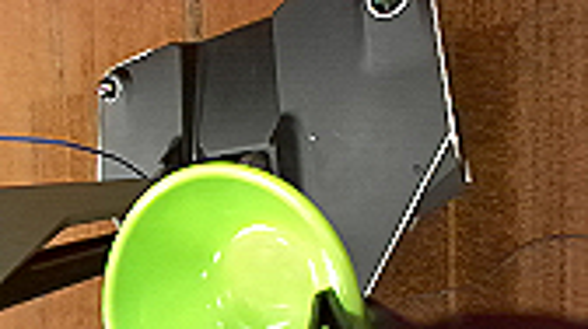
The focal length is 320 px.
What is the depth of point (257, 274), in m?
0.169
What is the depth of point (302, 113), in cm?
44.6
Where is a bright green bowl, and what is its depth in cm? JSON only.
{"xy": [229, 253], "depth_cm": 17.3}
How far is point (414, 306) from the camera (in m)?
0.689
